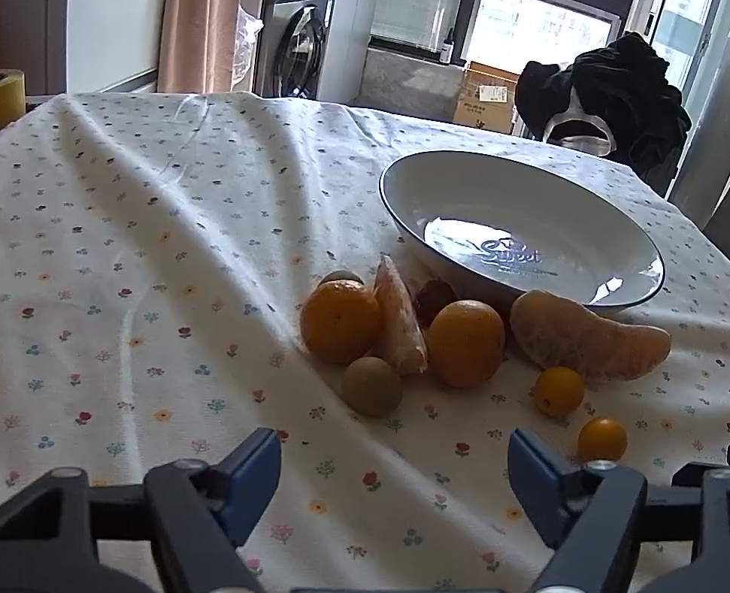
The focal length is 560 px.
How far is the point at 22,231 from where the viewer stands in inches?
12.27

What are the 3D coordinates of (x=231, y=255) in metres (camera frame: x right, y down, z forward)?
(-0.078, -0.024, 0.322)

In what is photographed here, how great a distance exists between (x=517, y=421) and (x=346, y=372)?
0.288ft

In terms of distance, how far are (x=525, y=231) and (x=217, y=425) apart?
28.0 cm

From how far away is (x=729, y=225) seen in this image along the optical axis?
1.147m

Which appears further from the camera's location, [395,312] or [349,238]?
[349,238]

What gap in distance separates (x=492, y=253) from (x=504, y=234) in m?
0.034

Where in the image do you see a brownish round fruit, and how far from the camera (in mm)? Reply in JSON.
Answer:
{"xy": [372, 385], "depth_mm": 240}

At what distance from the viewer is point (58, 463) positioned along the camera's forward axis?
0.639 feet

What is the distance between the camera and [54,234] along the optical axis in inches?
12.45

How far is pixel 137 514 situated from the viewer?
0.277 ft

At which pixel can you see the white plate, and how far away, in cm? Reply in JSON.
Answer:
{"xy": [650, 248], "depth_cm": 36.5}

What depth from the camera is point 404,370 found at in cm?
25.3

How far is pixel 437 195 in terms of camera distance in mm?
409

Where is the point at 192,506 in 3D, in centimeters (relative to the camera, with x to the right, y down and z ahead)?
(-2.8, 3.3, 8.2)

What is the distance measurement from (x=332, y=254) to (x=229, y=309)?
0.293ft

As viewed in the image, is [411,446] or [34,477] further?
[411,446]

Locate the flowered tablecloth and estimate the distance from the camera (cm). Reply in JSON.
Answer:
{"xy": [67, 293], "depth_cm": 27.3}

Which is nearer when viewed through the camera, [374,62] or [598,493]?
[598,493]

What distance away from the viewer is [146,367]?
9.76 inches
